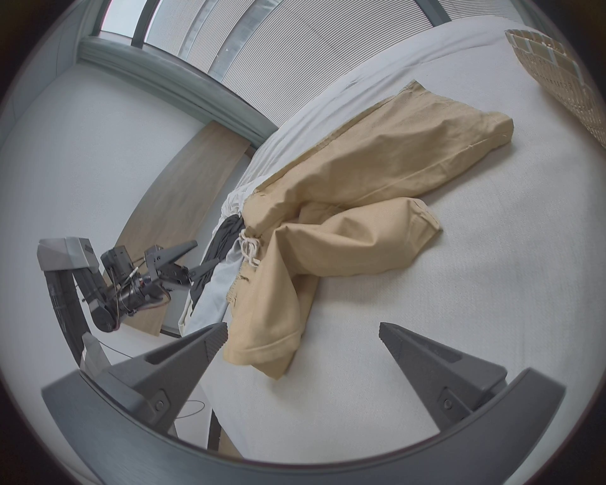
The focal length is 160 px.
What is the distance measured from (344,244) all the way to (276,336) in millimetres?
84

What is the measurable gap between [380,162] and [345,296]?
0.13 m

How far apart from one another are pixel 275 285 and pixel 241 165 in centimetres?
136.4

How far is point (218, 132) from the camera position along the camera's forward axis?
3.449ft

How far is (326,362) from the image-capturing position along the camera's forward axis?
130 millimetres

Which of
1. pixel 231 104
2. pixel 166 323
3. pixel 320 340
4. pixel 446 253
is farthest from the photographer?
pixel 231 104

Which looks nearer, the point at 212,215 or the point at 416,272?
the point at 416,272

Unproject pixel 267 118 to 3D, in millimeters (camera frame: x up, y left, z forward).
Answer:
(973, 273, 1079)

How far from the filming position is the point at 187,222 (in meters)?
0.83

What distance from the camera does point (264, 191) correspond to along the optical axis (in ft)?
1.40

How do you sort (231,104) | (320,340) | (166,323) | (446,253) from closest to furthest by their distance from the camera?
(446,253) → (320,340) → (166,323) → (231,104)

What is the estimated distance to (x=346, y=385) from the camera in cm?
10.6

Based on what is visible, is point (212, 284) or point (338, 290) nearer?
point (338, 290)

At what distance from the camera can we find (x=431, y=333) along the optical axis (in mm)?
84

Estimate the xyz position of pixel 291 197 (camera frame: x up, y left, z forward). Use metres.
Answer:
(0.049, 0.012, 0.172)

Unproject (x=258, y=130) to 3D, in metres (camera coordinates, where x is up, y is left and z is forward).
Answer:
(0.880, 0.346, 1.114)

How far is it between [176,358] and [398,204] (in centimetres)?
15.7

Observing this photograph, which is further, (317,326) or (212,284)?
(212,284)

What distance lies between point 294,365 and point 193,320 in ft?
1.27

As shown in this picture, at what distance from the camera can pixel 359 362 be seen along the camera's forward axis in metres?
0.11

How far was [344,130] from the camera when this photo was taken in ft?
0.93

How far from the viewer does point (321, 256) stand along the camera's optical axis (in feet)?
0.43

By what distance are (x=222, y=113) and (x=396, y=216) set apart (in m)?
1.46
